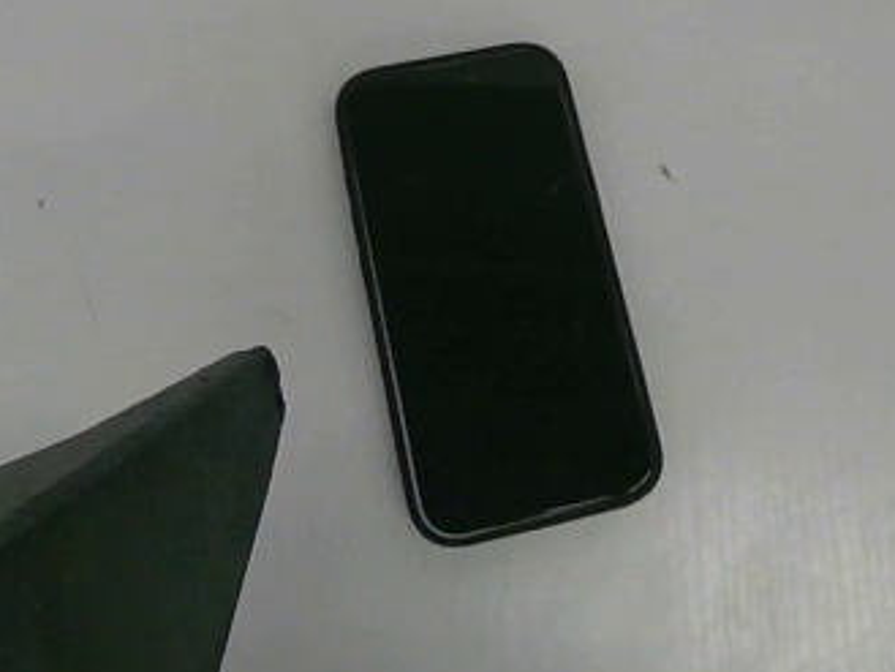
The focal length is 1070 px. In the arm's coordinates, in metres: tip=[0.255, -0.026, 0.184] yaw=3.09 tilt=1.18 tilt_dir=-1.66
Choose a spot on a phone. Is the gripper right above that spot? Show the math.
Phone: pixel (512, 376)
Where the gripper would land: (556, 477)
Gap right in the image ≈ -0.014 m
Gap up in the image ≈ 0.029 m
Image right, in the arm's axes = (cos(yaw), sin(yaw)) = (cos(3.09), sin(3.09)) = (-0.999, 0.052)
Image up, in the arm's axes = (-sin(yaw), cos(yaw)) = (-0.052, -0.999)
Move = gap right × image right + gap up × image up = -0.014 × (-0.999, 0.052) + 0.029 × (-0.052, -0.999) = (0.012, -0.030) m
Goal = tip + move = (0.255, -0.026) + (0.012, -0.030) = (0.267, -0.056) m
Length of the move = √(0.012² + (-0.030)²) = 0.032 m
Lined up (within 0.02 m)? 0.032 ≥ 0.02, so no
